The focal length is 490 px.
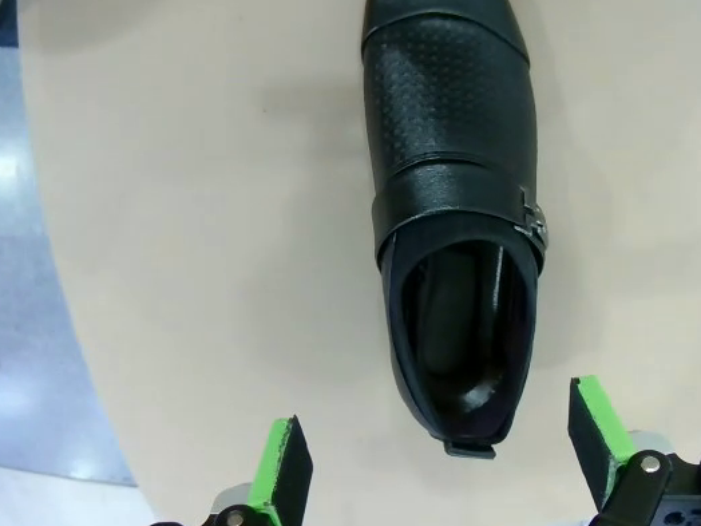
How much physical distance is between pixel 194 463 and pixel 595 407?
1.087 feet

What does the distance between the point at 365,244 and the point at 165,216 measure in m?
0.126

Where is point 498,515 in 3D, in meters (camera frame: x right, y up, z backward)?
(0.126, -0.214, -0.361)

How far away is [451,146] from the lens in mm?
194

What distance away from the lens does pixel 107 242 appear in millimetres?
296

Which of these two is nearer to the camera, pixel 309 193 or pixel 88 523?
pixel 309 193

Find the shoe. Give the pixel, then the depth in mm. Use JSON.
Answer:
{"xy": [455, 185], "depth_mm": 187}

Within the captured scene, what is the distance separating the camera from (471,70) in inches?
8.13

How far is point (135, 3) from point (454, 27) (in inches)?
7.38

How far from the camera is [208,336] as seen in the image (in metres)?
0.314

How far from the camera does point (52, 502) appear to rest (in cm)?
170.5

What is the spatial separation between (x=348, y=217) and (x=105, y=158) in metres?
0.160

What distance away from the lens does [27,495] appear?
1.715 metres

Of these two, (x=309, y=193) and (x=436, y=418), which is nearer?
(x=436, y=418)

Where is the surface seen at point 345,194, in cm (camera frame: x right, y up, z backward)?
(-0.3, 4.0, -28.0)

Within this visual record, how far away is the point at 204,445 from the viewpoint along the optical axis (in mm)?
345

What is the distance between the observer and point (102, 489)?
162.6cm

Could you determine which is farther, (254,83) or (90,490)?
(90,490)
